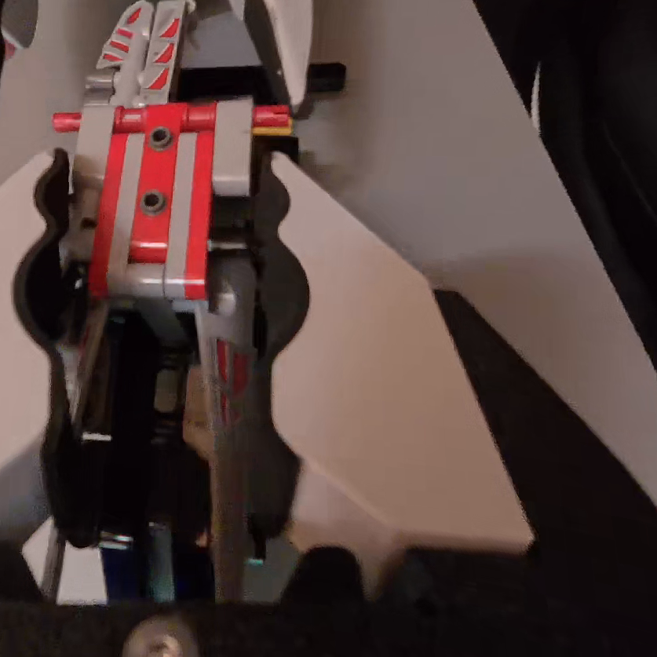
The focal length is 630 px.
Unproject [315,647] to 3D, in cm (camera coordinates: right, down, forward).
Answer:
(-0.3, 2.5, 5.7)

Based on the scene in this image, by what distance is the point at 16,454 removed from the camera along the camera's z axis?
6.6 centimetres

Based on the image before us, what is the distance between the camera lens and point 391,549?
71 millimetres

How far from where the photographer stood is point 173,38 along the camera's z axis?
0.513 ft

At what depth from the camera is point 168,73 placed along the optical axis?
0.152m

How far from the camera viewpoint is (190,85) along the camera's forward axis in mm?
167

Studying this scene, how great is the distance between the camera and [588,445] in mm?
85

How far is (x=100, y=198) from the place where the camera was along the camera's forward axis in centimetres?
12.5

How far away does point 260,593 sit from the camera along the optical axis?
0.655ft

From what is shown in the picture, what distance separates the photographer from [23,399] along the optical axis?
0.235 feet
